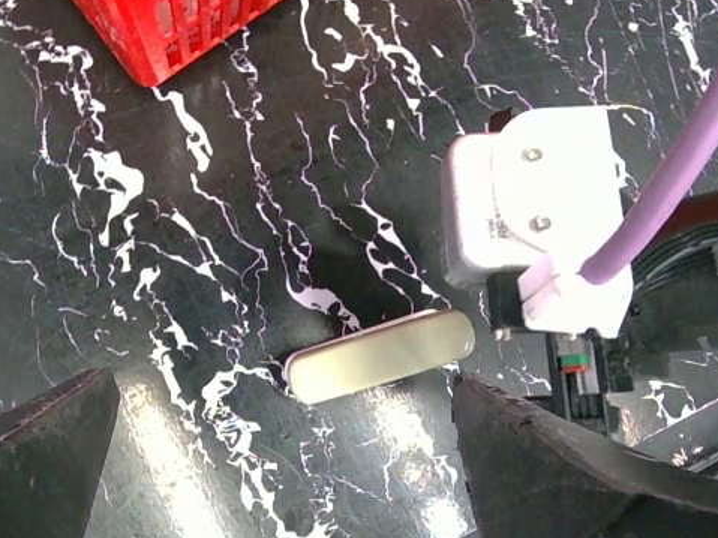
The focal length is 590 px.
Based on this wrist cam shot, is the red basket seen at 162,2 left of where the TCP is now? Yep
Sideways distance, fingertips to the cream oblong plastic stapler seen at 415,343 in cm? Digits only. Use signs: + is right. 7.2
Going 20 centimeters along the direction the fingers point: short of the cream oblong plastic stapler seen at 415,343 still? Nope
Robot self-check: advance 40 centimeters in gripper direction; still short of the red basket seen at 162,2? Nope
